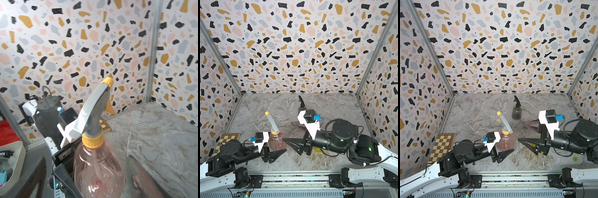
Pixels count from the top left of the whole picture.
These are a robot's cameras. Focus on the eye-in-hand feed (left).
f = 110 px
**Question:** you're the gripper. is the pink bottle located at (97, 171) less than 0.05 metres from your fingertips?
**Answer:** no

